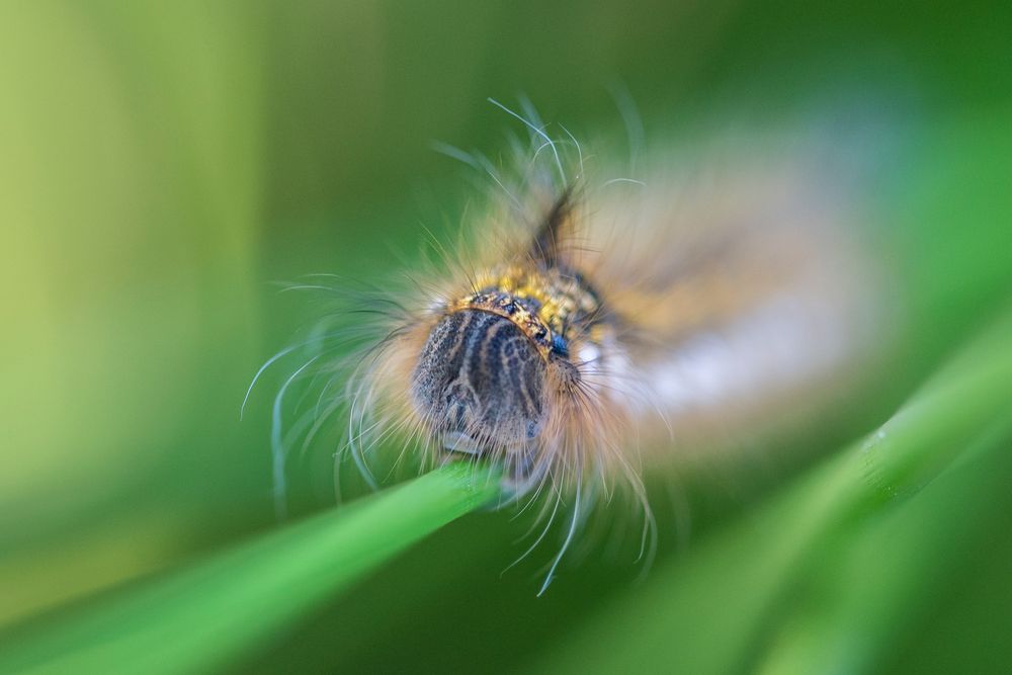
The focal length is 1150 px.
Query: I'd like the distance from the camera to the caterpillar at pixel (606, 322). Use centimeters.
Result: Estimated at 3.7 cm.
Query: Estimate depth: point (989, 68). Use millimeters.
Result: It's 45 mm away.
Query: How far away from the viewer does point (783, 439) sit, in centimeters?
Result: The depth is 4.4 cm.
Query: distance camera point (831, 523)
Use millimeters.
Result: The camera is 28 mm from point (831, 523).
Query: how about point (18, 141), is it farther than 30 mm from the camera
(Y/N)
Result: Y.
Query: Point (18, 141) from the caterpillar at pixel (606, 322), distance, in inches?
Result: Close to 1.0 in.
